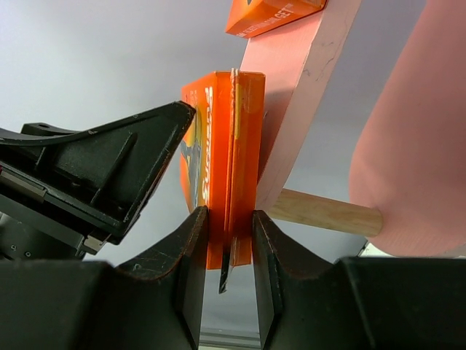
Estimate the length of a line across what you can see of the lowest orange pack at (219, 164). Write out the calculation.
True span ≈ 8.6 cm
Edge pixels: (214, 269), (224, 71)
Span in the image = √((224 − 214)² + (269 − 71)²) = 198 px
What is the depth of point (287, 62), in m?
0.155
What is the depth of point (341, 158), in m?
0.505
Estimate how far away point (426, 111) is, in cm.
26.3
